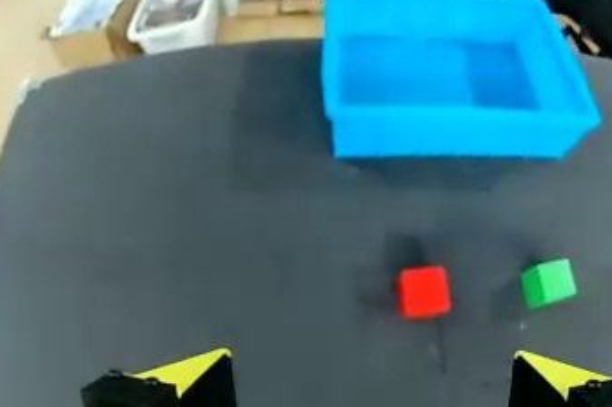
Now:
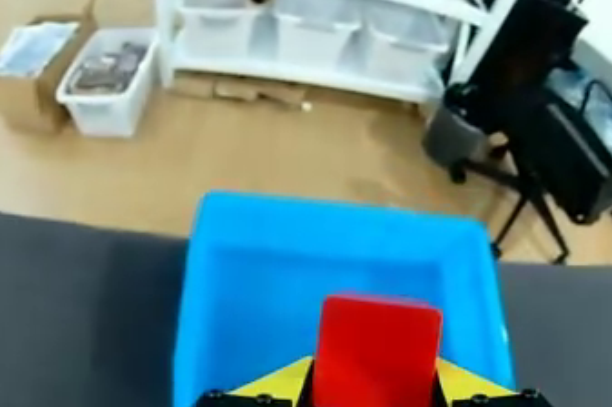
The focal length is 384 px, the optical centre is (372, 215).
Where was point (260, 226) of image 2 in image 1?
[375, 9]
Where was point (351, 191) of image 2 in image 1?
hidden
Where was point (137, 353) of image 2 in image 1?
[278, 116]
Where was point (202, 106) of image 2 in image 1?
[271, 23]
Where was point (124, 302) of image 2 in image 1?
[263, 85]
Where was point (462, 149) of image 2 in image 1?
hidden
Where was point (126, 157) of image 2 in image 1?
hidden
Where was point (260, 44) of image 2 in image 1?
out of view
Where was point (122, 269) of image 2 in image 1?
[259, 65]
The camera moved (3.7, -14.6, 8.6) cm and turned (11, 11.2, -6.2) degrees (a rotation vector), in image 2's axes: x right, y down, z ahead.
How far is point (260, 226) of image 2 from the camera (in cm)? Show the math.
In image 1: (375, 9)
Lens distortion: too large to triangulate
Depth by eye: about 28.5 cm
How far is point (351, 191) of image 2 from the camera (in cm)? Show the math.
In image 1: hidden, so can't triangulate
Depth by eye: about 131.5 cm
